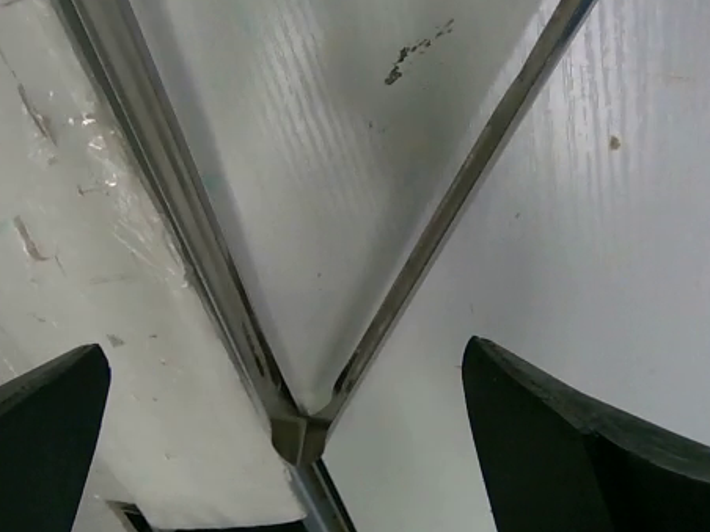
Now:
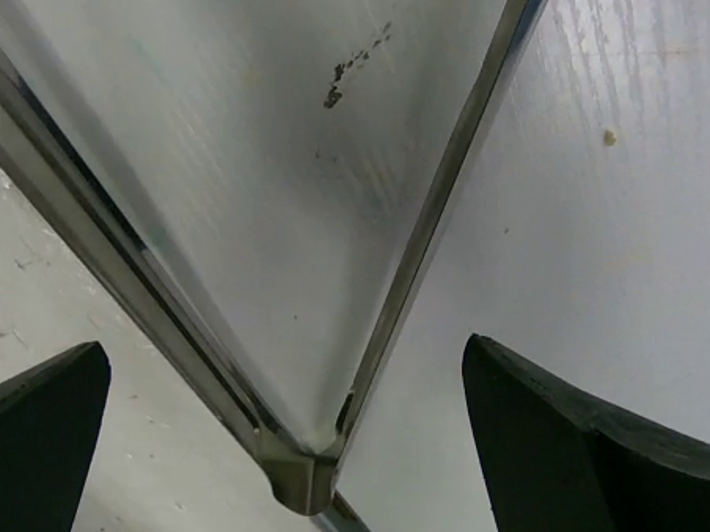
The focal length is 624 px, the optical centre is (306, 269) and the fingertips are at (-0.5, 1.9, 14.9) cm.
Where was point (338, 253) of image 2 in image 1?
[369, 217]
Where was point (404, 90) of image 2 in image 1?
[454, 78]
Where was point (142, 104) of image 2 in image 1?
[227, 55]
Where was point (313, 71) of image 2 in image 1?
[381, 50]
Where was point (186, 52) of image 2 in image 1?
[275, 16]
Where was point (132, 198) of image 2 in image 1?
[199, 140]
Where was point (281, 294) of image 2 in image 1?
[312, 249]
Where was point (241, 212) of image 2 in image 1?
[292, 167]
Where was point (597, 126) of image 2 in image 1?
[606, 131]
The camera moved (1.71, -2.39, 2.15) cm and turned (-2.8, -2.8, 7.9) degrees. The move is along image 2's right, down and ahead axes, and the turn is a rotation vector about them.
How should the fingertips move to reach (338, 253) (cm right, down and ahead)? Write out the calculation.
In image 1: (369, 217)
Lens distortion: small
With the camera's turn undone = (369, 217) rotated by (2.8, 2.8, -7.9) degrees = (390, 175)
Disparity in y = 175 - 253 = -78 px
Pixels from centre = 175 - 269 = -94 px
Depth = (focal length * move down - pixels from centre * move ahead) / disparity = (624 * (-2.39) - (-94) * 2.15) / (-78) = (-1491.36 - (-202.1)) / (-78) = -1289.26 / (-78) = 16.5 cm
Right of the camera = (x - centre x) * depth / focal length = (338 - 306) * 16.5 / 624 = 0.8 cm
Down from the camera = (y - centre y) * depth / focal length = (253 - 269) * 16.5 / 624 = -0.4 cm
Offset = (right, down, depth) - fingertips = (0.8, -0.4, 16.5) - (-0.5, 1.9, 14.9) = (1.3, -2.3, 1.6) cm
If I closed now, would that point be between the fingertips? no
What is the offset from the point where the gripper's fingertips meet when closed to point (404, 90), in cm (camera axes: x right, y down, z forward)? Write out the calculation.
In image 1: (454, 78)
Lens distortion: small
With the camera's turn undone = (454, 78) rotated by (2.8, 2.8, -7.9) degrees = (459, 20)
Disparity in y = 20 - 90 = -70 px
Pixels from centre = 20 - 269 = -249 px
Depth = (focal length * move down - pixels from centre * move ahead) / disparity = (624 * (-2.39) - (-249) * 2.15) / (-70) = (-1491.36 - (-535.35)) / (-70) = -956.01 / (-70) = 13.7 cm
Right of the camera = (x - centre x) * depth / focal length = (404 - 306) * 13.7 / 624 = 2.2 cm
Down from the camera = (y - centre y) * depth / focal length = (90 - 269) * 13.7 / 624 = -3.9 cm
Offset = (right, down, depth) - fingertips = (2.2, -3.9, 13.7) - (-0.5, 1.9, 14.9) = (2.7, -5.8, -1.2) cm
If I closed now, would that point be between the fingertips? no
